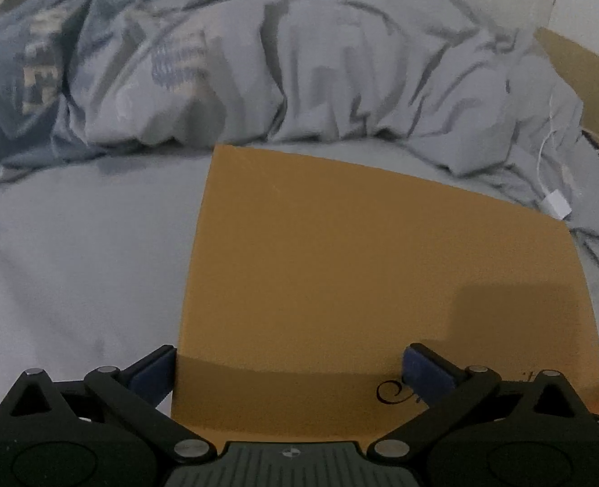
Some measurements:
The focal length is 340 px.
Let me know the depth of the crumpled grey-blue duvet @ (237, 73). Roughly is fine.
~41 centimeters
